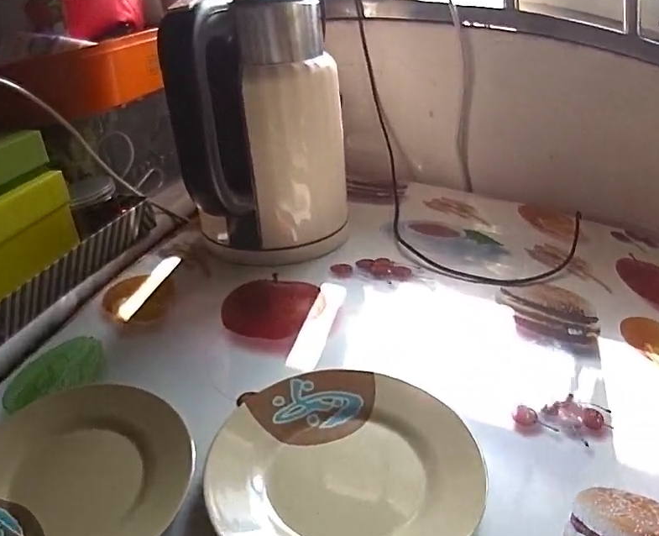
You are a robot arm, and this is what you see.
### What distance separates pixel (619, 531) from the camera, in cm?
22.9 cm

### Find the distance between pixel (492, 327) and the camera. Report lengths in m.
0.381 m

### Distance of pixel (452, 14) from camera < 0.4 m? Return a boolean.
false

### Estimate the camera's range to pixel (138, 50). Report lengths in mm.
524 mm

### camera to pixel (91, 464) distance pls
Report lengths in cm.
26.1 cm

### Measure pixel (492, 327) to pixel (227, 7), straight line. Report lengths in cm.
30.4 cm

